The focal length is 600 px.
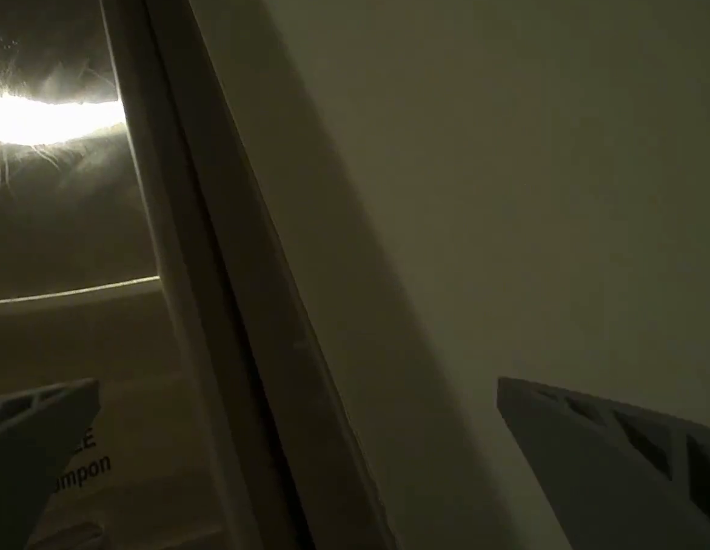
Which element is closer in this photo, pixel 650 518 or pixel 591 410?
pixel 650 518

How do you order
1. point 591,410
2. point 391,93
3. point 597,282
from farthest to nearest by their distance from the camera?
point 391,93 > point 597,282 > point 591,410

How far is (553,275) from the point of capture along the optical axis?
19.4 cm

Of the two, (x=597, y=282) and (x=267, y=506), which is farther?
(x=597, y=282)

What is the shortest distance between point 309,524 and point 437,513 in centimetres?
4.1

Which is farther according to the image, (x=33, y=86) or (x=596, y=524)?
(x=33, y=86)

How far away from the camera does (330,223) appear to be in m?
0.227

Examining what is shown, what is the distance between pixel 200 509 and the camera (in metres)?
0.147

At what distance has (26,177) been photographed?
0.689 ft

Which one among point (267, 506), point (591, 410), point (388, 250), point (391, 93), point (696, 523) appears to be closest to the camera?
point (696, 523)

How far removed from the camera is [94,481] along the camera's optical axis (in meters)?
0.159

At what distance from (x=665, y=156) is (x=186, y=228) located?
0.166 meters

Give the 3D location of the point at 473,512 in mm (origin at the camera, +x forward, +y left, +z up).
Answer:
(179, -36, -71)

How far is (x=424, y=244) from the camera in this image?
21.2 centimetres

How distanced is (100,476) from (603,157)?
18.9 cm

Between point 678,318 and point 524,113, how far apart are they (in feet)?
0.293

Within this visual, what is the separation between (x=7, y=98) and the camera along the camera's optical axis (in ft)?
0.761

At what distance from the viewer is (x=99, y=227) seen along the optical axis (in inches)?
7.42

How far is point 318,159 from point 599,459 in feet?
0.583

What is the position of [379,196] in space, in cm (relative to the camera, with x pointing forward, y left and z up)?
(22.4, -1.0, 2.9)

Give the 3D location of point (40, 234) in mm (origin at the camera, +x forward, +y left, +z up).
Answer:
(197, 111, 13)

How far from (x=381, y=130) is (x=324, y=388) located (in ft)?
0.339

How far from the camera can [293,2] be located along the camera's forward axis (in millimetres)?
274
